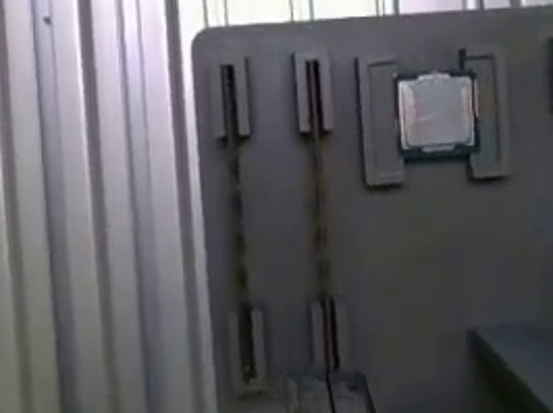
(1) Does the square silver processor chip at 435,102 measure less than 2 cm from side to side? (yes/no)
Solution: no
